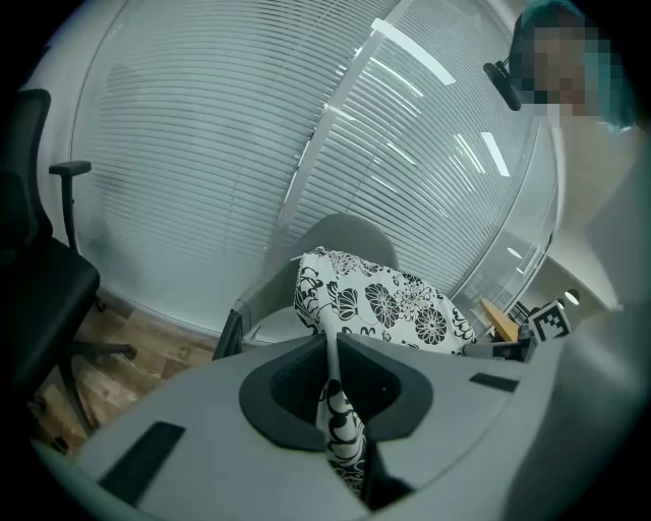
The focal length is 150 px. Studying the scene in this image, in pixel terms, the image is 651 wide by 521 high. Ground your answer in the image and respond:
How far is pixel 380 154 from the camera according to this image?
1.321 ft

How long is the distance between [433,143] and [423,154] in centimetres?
5.7

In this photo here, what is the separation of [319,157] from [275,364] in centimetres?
47.5

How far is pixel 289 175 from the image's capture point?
15.99 inches

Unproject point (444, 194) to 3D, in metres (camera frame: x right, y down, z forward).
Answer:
(0.465, -0.258, 0.495)

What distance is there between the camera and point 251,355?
0.07 meters

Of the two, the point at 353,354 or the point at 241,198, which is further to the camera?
the point at 241,198

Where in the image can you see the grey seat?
(267,326)

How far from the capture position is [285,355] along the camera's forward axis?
0.07 metres

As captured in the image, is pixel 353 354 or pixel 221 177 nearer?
pixel 353 354

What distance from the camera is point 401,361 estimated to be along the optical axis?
0.06 m

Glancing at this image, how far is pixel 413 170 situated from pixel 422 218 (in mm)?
201

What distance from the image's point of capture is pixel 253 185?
1.320ft

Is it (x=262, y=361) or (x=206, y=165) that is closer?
(x=262, y=361)

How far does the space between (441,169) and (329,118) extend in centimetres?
43.2

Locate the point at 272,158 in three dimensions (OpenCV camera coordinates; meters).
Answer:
(-0.153, -0.286, 0.372)

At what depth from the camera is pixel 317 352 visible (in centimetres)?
8.6

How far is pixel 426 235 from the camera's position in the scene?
0.60 meters
